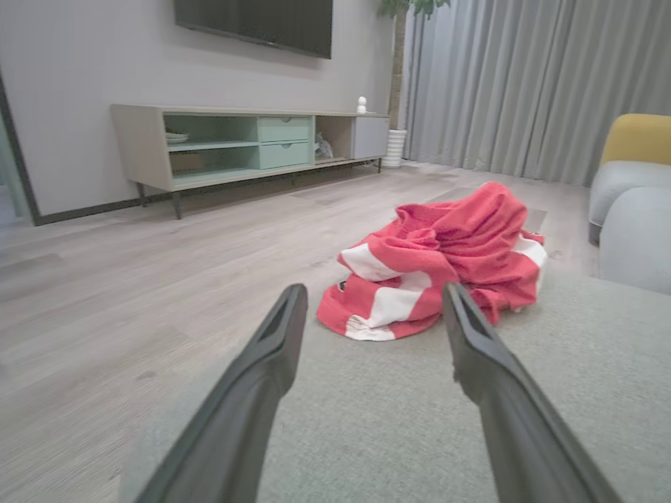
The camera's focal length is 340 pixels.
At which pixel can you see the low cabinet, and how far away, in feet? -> (240,143), 6.4 feet
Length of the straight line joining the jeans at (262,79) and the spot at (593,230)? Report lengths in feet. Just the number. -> no jeans in this image
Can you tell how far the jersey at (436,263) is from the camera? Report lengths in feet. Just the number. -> 0.9
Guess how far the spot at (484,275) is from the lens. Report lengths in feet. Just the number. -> 1.1
